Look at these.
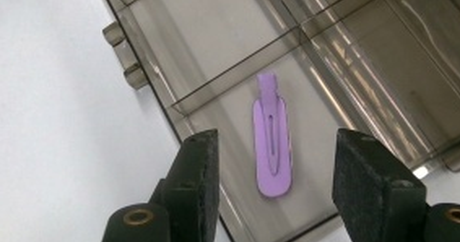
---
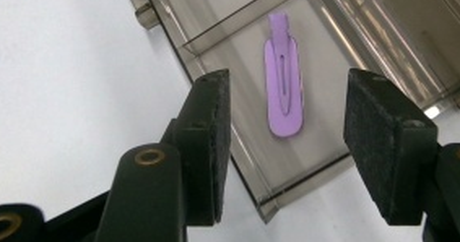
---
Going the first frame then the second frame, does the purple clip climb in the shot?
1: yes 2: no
1
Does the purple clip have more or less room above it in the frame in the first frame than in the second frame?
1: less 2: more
2
